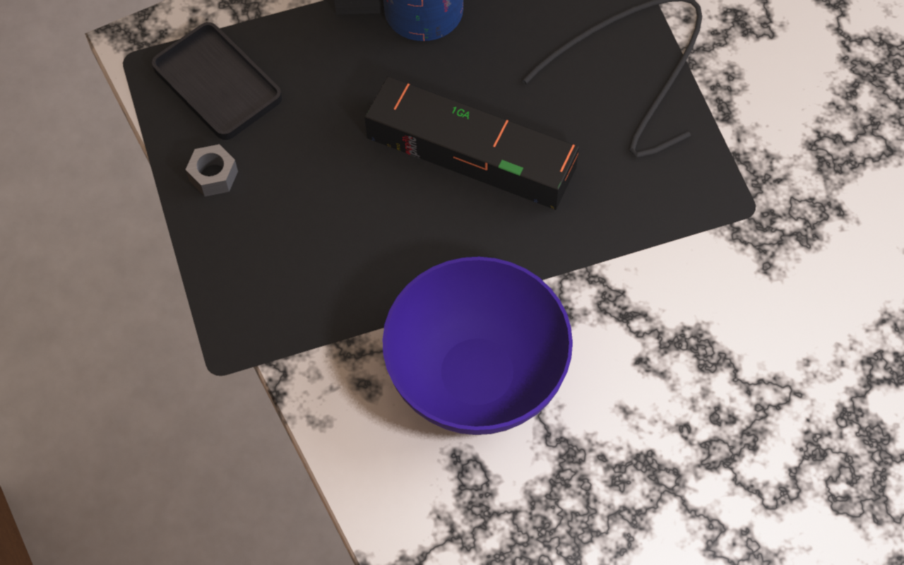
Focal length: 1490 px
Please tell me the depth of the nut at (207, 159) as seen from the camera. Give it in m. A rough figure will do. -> 1.3 m
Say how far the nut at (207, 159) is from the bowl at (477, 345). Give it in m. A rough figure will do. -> 0.3 m
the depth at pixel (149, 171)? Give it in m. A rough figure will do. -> 2.4 m
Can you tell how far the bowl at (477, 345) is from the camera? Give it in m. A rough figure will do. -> 1.3 m
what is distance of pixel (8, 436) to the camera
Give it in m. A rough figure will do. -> 2.2 m
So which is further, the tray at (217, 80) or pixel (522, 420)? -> the tray at (217, 80)
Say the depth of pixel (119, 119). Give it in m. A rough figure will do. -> 2.4 m
